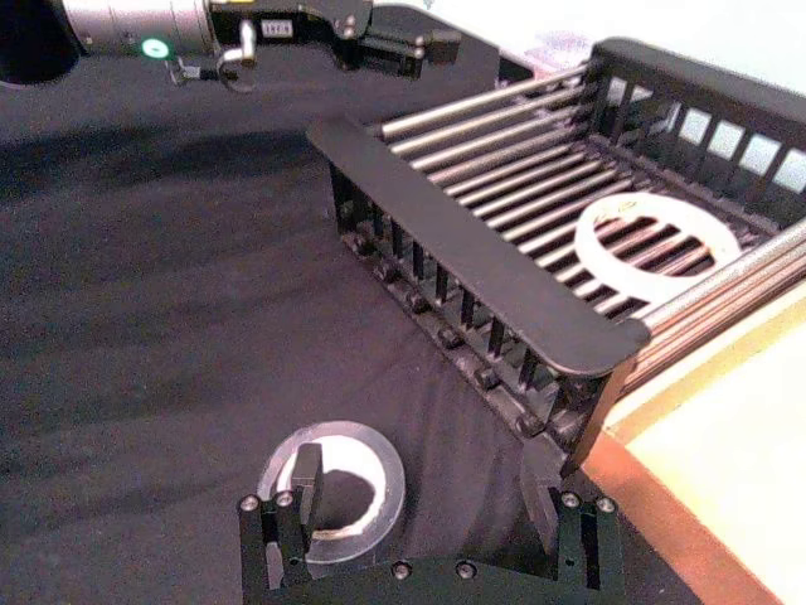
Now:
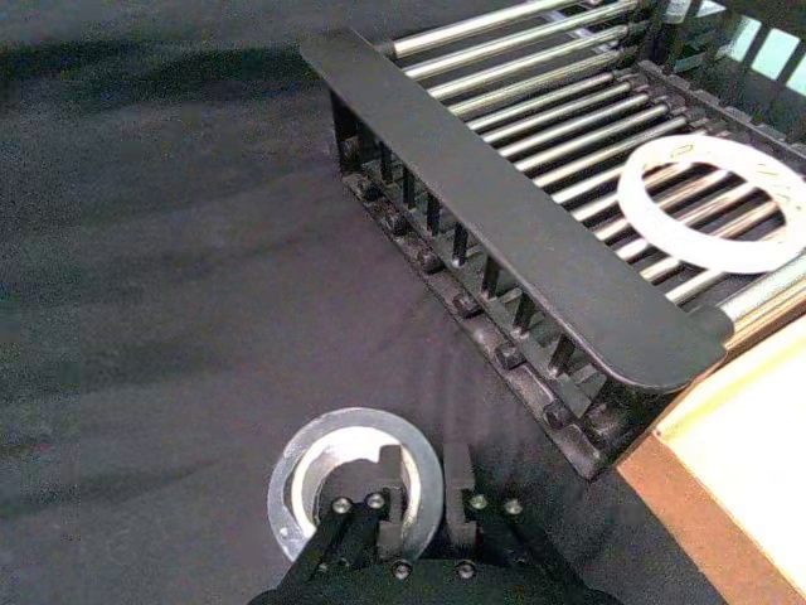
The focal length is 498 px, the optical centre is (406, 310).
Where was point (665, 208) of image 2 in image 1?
[616, 254]
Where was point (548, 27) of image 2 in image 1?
[512, 108]
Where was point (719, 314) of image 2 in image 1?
[640, 324]
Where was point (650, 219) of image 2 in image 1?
[601, 263]
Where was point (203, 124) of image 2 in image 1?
[217, 194]
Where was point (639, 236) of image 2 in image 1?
[592, 277]
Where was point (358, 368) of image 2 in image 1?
[357, 394]
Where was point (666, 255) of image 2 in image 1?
[617, 292]
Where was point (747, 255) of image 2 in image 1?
[682, 288]
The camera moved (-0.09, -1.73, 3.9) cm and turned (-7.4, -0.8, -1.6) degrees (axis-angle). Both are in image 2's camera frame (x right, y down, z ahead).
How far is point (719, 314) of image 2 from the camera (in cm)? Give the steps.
Match in image 1: (640, 324)
Lens distortion: small
Without the rotation = (640, 324) rotated by (7.4, 0.8, 1.6) degrees = (650, 266)
Shift in x = 650 - 719 = -69 px
Pixels from centre = 650 - 406 = 244 px
Depth = (focal length * move right - pixels from centre * move ahead) / shift = (498 * (-0.09) - 244 * 3.9) / (-69) = (-44.82 - 951.6) / (-69) = -996.42 / (-69) = 14.4 cm
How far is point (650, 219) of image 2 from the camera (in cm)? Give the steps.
Match in image 1: (601, 263)
Lens distortion: small
Without the rotation = (601, 263) rotated by (7.4, 0.8, 1.6) degrees = (615, 202)
Shift in x = 615 - 650 = -35 px
Pixels from centre = 615 - 406 = 209 px
Depth = (focal length * move right - pixels from centre * move ahead) / shift = (498 * (-0.09) - 209 * 3.9) / (-35) = (-44.82 - 815.1) / (-35) = -859.92 / (-35) = 24.6 cm
